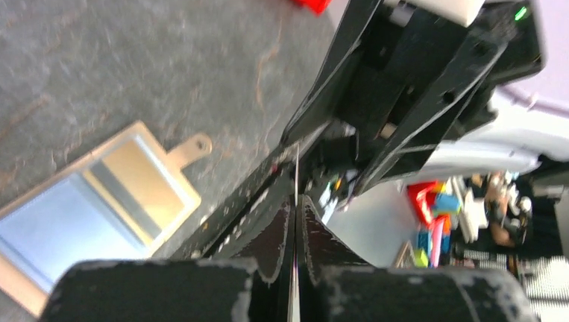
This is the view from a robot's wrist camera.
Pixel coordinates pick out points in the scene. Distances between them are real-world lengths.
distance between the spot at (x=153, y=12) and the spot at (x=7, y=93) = 16.5 centimeters.
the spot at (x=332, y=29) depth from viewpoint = 67.7 centimeters.
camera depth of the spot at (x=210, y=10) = 41.6 centimeters.
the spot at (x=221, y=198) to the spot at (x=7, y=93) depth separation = 13.5 centimeters.
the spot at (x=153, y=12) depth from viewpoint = 35.1 centimeters.
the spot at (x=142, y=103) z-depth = 32.4 centimeters.
